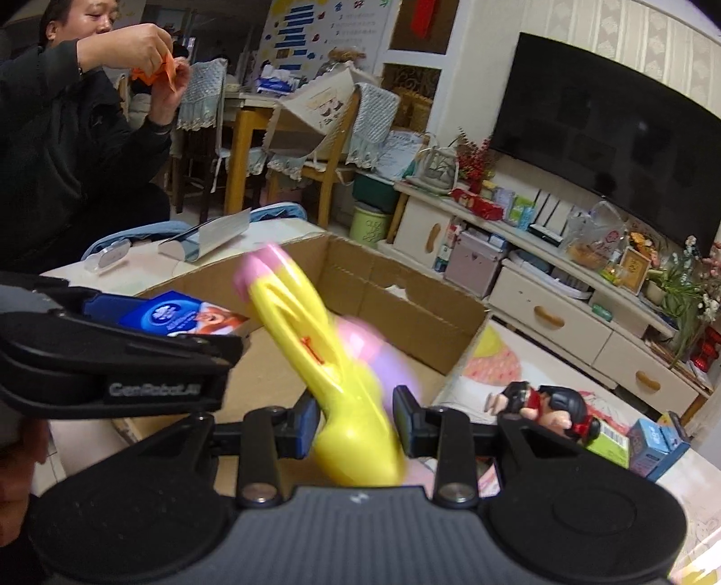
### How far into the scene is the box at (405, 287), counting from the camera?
Around 35.5 cm

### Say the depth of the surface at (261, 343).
Around 32.7 cm

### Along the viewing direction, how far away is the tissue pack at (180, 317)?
Around 16.1 cm

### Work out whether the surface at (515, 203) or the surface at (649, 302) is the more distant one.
The surface at (515, 203)

